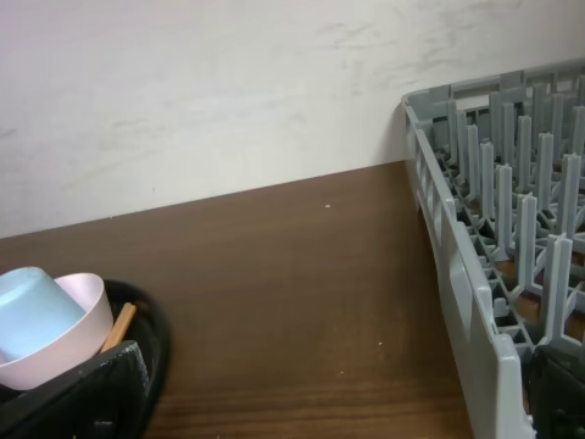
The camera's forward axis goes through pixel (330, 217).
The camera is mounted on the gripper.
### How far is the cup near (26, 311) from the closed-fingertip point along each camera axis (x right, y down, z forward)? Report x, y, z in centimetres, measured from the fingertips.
(-24.9, 4.2, 22.6)

